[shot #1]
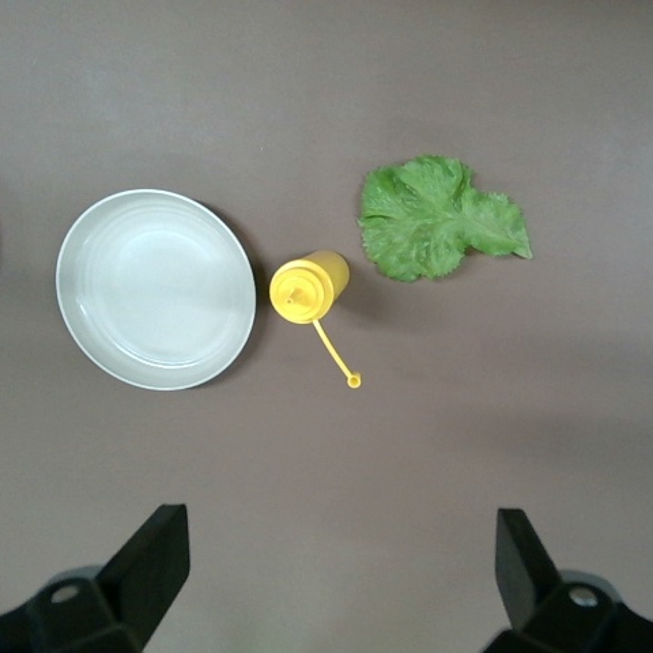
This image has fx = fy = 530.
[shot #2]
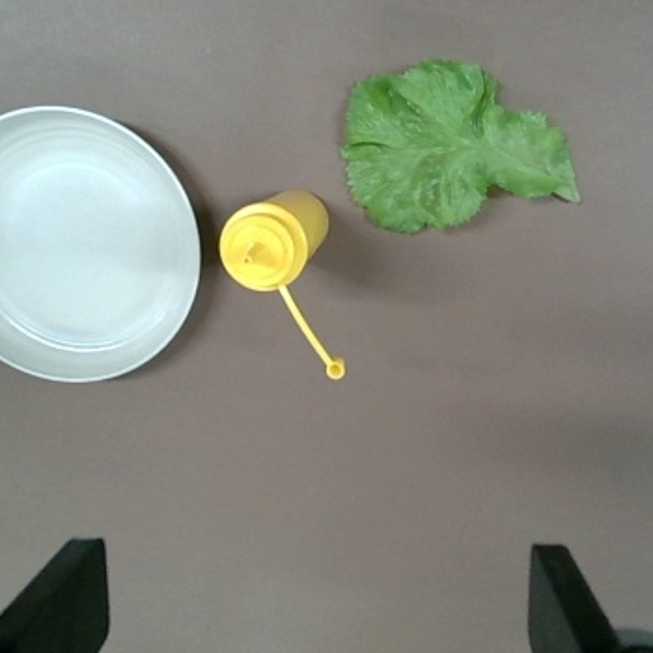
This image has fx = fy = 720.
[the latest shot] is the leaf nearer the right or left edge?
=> right
